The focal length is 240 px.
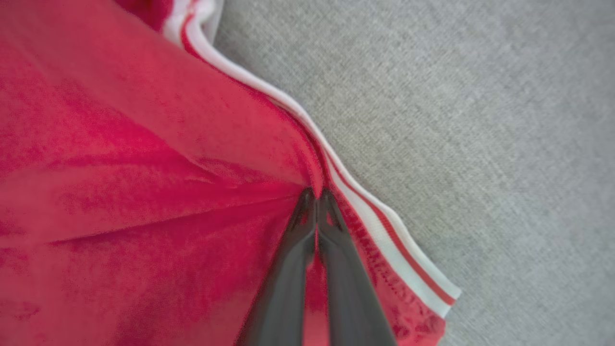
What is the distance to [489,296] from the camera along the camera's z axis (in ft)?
0.338

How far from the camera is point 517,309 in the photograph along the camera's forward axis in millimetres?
106

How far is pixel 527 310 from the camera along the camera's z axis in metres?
0.106

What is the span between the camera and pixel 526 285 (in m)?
0.102
